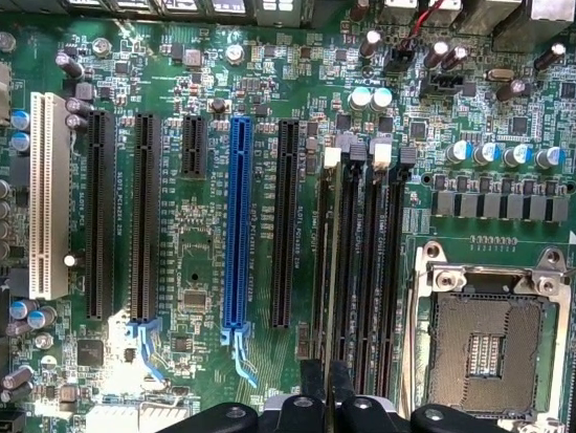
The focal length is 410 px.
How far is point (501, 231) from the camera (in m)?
0.186
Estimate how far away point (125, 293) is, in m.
0.185
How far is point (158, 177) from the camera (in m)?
0.180
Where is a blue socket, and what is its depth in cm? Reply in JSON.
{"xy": [237, 221], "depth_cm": 17.9}
